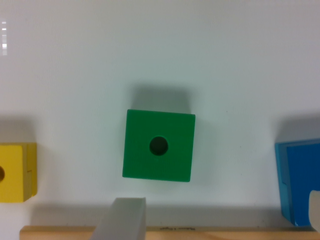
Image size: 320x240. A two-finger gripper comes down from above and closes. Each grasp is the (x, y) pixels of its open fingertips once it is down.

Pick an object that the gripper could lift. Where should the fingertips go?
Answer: [[115, 140], [202, 146]]

